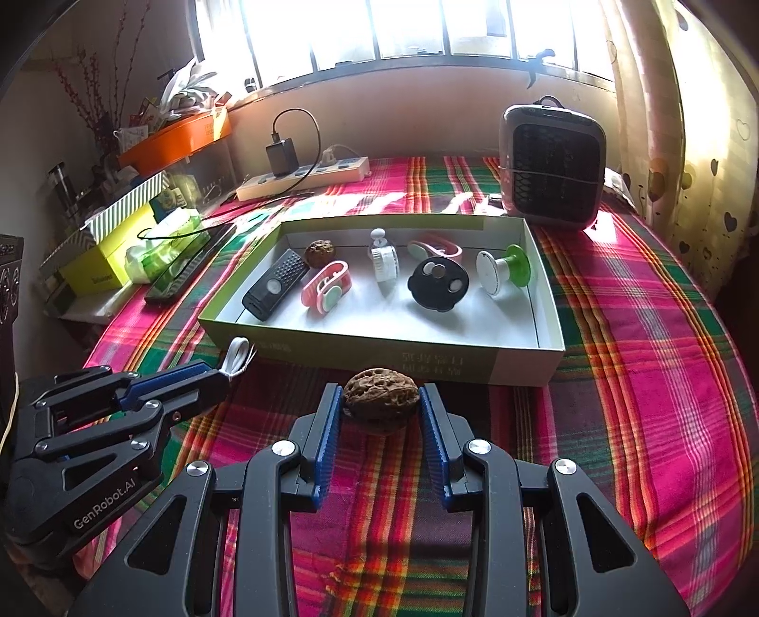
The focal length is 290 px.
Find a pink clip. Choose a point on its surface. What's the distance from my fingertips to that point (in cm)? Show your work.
Where the fingertips would meet: pixel (379, 398), depth: about 12.9 cm
Pink clip: pixel (317, 294), depth: about 21.7 cm
Ahead = object depth - fingertip depth = 21.7 - 12.9 = 8.8 cm
Right of the fingertips: about -4.6 cm
Down from the fingertips: about -5.4 cm
Distance = sqrt(ahead^2 + right^2 + down^2) = sqrt(8.8^2 + (-4.6)^2 + (-5.4)^2) = 11.3 cm
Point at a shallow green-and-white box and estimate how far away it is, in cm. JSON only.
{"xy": [522, 331], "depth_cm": 18.4}
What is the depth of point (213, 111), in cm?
43.4
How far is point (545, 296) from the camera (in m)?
0.166
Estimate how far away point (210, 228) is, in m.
0.370
